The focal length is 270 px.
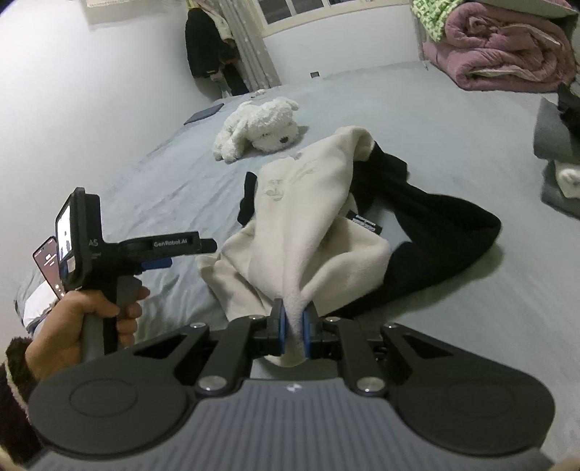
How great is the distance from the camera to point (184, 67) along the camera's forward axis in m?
2.04

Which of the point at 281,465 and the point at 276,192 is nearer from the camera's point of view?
the point at 281,465

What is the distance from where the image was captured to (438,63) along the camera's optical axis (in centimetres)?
79.4

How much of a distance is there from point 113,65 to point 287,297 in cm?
234.3

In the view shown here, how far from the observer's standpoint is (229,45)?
2036 mm

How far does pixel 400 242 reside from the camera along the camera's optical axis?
29.1cm

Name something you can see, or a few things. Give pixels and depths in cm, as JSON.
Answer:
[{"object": "black garment", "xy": [435, 232], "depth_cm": 26.8}]

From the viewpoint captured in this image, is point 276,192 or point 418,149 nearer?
point 276,192

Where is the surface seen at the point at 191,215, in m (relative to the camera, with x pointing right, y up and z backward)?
(-0.201, 0.051, -0.516)

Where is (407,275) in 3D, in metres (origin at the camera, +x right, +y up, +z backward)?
(0.110, -0.033, -0.238)

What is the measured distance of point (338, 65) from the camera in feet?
6.92

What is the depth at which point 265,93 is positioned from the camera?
4.519 ft

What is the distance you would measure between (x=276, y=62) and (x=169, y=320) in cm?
271.4

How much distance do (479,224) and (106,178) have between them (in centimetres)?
206.9

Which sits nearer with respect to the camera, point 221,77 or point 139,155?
point 139,155

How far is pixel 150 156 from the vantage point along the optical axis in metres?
1.18

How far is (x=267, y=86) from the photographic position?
2.35m

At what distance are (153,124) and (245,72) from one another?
42.22 inches
